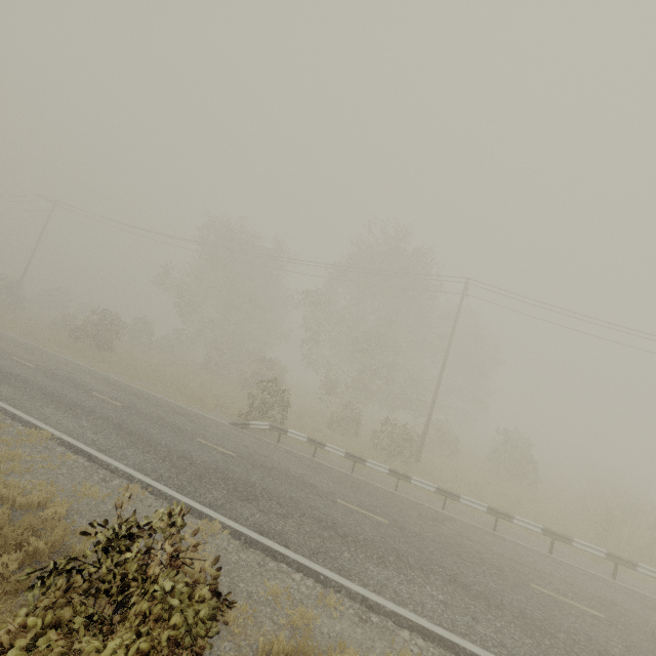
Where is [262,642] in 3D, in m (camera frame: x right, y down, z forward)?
(-1.06, 5.10, 5.32)

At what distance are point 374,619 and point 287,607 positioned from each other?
6.03 feet

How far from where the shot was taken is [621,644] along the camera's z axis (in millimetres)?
7707

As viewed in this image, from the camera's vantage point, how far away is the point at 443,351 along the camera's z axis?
103 ft

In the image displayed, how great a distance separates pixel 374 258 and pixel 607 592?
23.9m

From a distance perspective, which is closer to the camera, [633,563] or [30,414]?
[30,414]

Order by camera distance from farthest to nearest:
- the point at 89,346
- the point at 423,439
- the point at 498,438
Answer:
the point at 498,438 > the point at 89,346 > the point at 423,439

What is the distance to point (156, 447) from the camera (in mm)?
10930

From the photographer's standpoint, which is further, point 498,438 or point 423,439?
point 498,438

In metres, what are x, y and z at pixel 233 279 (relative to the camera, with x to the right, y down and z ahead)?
(-9.22, -4.73, 31.89)

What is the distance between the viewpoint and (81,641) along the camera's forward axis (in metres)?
2.87

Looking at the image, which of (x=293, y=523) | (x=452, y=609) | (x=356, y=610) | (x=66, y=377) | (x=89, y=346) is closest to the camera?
(x=356, y=610)

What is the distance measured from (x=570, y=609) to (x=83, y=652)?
11130 mm

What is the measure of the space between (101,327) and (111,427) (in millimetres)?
18036

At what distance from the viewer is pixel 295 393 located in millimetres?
33938

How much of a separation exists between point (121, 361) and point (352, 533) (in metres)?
22.1

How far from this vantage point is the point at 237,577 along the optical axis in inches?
258

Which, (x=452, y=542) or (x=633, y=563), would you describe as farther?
(x=633, y=563)

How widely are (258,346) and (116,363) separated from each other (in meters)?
16.0
